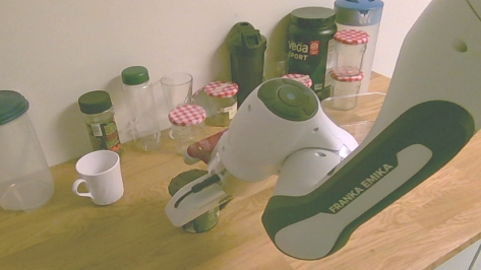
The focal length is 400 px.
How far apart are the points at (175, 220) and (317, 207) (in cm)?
24.9
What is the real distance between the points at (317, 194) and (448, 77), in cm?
15.1
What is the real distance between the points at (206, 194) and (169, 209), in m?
0.068
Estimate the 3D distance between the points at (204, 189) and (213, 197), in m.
0.018
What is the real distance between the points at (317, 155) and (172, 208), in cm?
22.5
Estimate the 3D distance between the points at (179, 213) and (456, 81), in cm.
37.8
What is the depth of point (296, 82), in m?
0.467
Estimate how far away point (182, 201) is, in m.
0.541
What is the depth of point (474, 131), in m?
0.320
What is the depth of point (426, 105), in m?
0.311
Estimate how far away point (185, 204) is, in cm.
55.5
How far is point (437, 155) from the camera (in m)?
0.324
